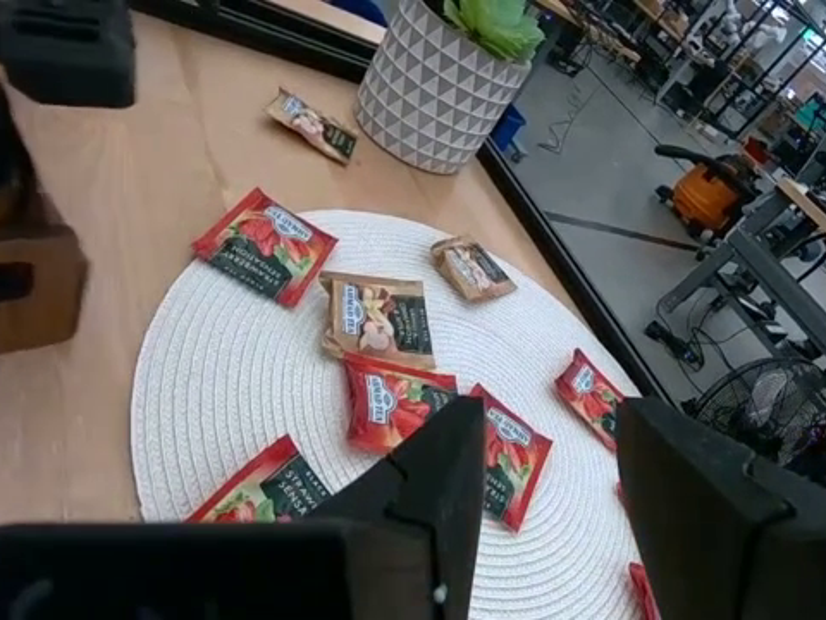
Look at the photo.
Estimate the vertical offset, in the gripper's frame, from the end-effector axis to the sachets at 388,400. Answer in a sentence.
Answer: In the end effector's frame, the vertical correction needed to align with the sachets at 388,400 is 9.9 centimetres down.
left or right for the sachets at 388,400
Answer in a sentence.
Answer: To center on the sachets at 388,400, the arm must translate left.
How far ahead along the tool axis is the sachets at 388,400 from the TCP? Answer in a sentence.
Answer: Counting only the direction the gripper points, the sachets at 388,400 is ahead of the jaw tips by 17.9 centimetres.
